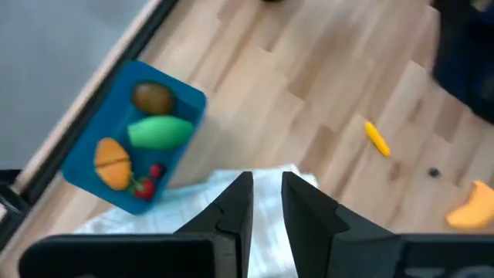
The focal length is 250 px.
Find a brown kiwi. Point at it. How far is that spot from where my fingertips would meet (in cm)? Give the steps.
Where the fingertips would meet: at (271, 185), depth ≈ 11.0 cm
Brown kiwi: at (152, 96), depth ≈ 36.2 cm
Forward = object depth − fingertip depth = 36.2 − 11.0 = 25.2 cm
Right of the fingertips ≈ -14.9 cm
Down from the fingertips ≈ -8.4 cm
Straight-line distance = √(forward² + right² + down²) = √(25.2² + (-14.9)² + (-8.4)²) = 30.5 cm
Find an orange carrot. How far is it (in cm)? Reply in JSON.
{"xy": [112, 163], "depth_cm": 35.5}
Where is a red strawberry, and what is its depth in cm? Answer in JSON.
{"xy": [147, 183], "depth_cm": 36.3}
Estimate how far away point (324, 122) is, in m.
0.43
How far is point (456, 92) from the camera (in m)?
0.45
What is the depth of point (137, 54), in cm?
41.1
